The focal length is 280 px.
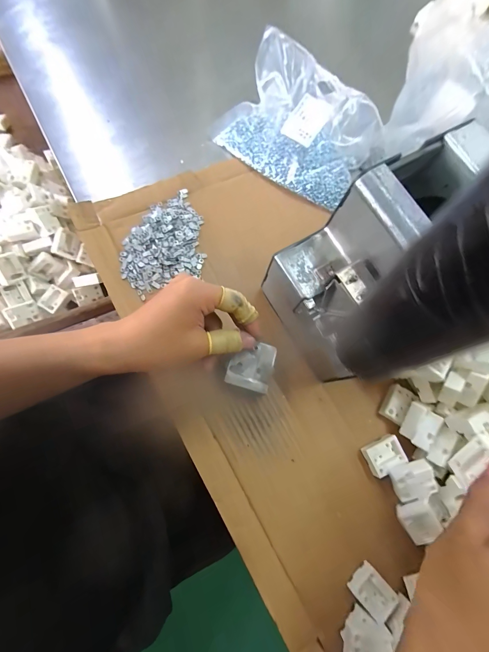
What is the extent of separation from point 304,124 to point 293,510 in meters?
0.419

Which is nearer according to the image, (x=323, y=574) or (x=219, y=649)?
(x=323, y=574)

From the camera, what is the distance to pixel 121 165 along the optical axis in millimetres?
356

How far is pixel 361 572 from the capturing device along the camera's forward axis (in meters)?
0.256

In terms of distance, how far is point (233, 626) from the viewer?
0.424 m

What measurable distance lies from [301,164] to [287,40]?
14.4 centimetres

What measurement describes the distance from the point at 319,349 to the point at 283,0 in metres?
0.855

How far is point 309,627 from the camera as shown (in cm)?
24.5

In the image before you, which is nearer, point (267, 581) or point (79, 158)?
point (267, 581)

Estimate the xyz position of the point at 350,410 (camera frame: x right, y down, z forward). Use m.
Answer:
(0.112, 0.089, 0.299)

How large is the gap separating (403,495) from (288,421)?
0.410 feet

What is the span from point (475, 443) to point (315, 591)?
19.4 cm

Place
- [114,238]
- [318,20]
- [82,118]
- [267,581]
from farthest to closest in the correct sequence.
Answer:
[318,20] > [82,118] > [114,238] > [267,581]

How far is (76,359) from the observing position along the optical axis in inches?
8.93

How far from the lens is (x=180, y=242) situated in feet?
1.057

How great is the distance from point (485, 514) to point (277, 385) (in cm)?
17.8

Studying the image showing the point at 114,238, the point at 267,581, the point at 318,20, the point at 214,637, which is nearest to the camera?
the point at 267,581

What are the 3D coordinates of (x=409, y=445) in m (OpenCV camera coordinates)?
(0.177, 0.128, 0.301)

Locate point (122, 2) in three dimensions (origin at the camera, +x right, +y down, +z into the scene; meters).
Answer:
(-0.183, -0.484, 0.435)

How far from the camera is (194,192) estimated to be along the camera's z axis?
350 millimetres

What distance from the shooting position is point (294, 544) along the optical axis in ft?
0.866

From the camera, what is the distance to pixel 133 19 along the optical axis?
1.443 feet

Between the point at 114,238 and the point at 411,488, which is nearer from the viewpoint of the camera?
the point at 411,488
